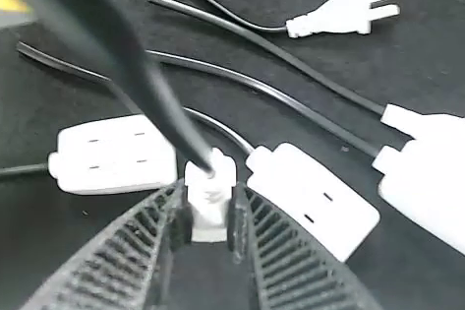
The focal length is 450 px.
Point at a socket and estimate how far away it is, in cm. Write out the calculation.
Location: (315, 196)
Edge pixels: (255, 151), (363, 238)
Apparent size = sqrt((363 - 255)^2 + (238 - 151)^2) = 139 px
Real size ≈ 5.5 cm
Depth = focal length * real size / apparent size = 450 * 5.5 / 139 = 17.8 cm
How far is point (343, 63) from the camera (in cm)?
21.6
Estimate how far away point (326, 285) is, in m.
0.088
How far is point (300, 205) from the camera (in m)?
0.180
